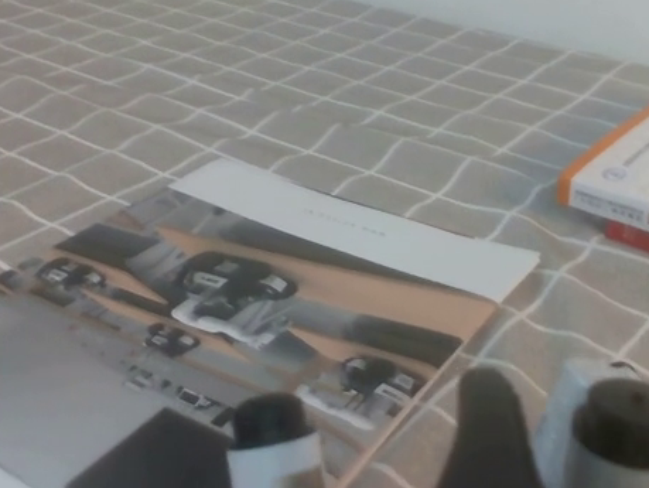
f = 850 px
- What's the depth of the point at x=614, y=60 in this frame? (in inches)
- 26.8 in
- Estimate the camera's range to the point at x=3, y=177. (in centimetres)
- 51.9 cm
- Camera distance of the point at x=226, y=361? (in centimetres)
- 36.2 cm
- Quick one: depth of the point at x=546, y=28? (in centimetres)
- 71.9 cm
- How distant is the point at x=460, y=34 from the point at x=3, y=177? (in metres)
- 0.407 m
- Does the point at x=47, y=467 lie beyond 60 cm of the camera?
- nope
